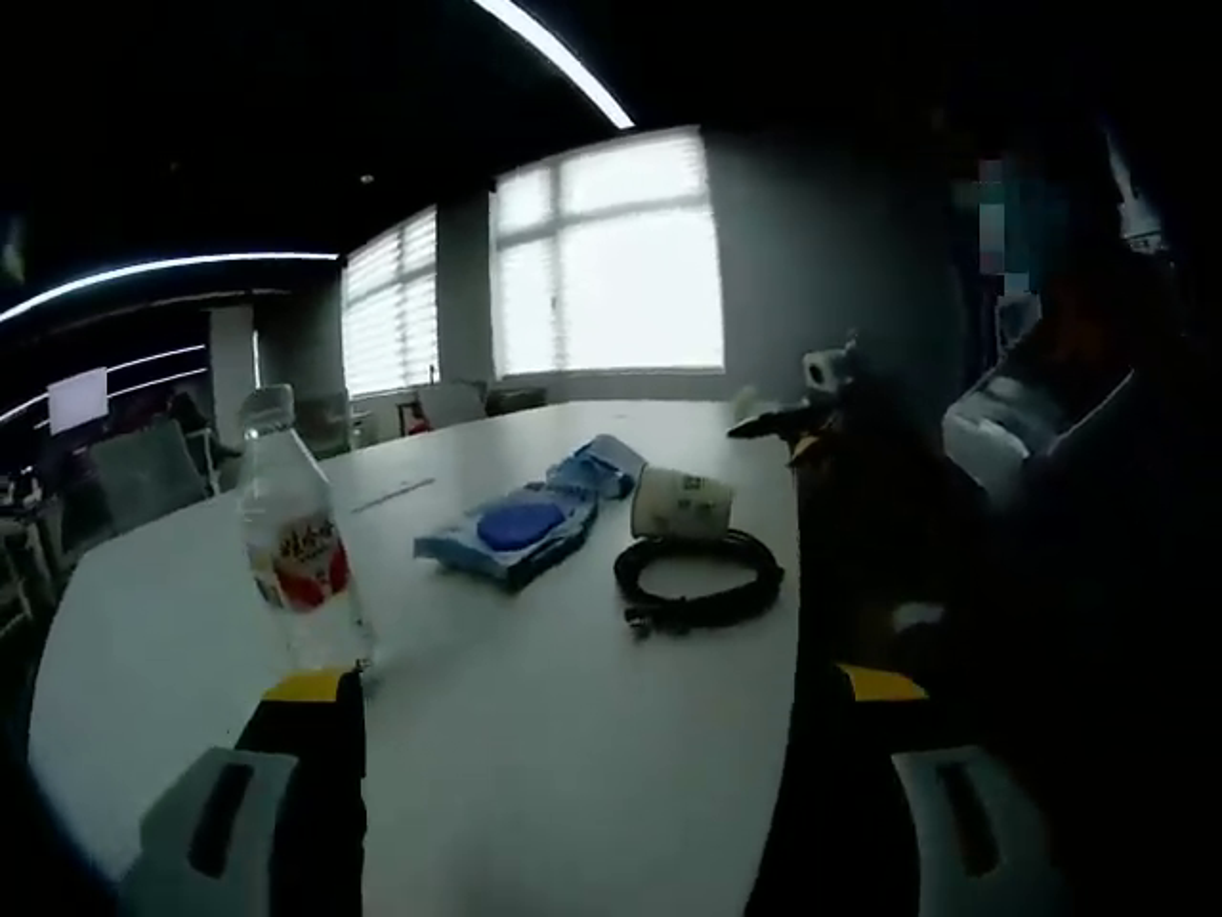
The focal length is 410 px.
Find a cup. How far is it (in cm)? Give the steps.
Pixel: (676, 505)
Endpoints: (635, 500), (730, 507)
Size in the image = √((730 - 635)² + (507 - 500)²) = 95 px
True size ≈ 8.1 cm
Distance = focal length × true size / size in the image = 410 × 8.1 / 95 = 35.0 cm
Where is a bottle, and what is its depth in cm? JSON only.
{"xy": [294, 545], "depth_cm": 15.1}
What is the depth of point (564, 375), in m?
2.832
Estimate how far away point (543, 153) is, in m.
2.282
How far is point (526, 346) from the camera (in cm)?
292.6
